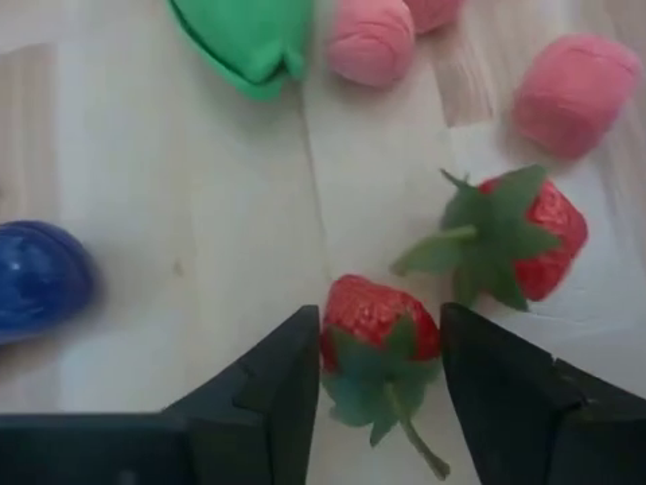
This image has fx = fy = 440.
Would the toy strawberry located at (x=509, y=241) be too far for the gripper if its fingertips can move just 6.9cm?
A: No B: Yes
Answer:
A
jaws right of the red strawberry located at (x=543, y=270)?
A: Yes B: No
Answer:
B
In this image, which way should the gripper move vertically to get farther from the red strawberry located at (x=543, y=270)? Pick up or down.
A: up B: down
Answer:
B
